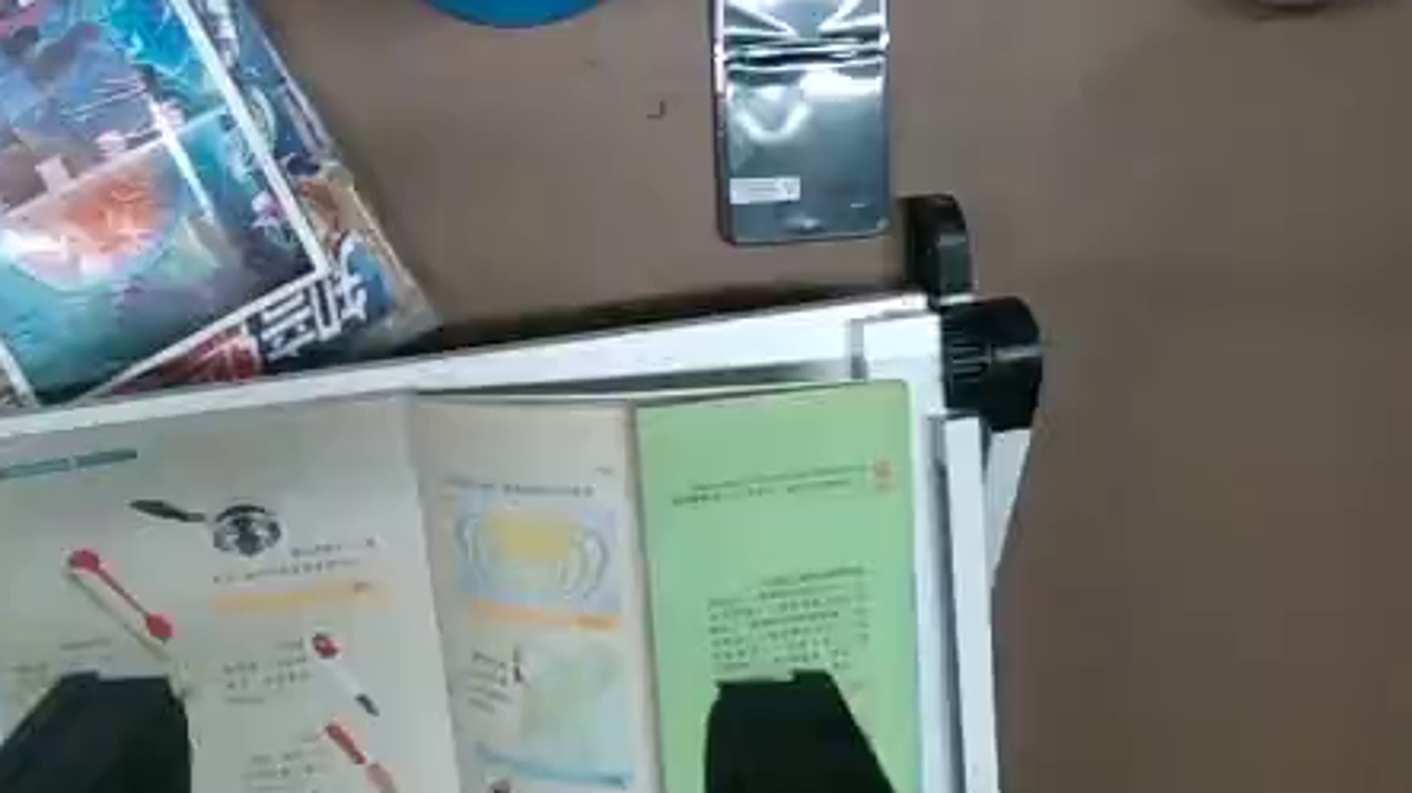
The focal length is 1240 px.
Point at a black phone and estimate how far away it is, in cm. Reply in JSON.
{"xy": [795, 42], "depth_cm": 53.6}
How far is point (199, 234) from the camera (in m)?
0.534
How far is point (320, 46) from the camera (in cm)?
53.6
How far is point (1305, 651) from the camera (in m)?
0.603
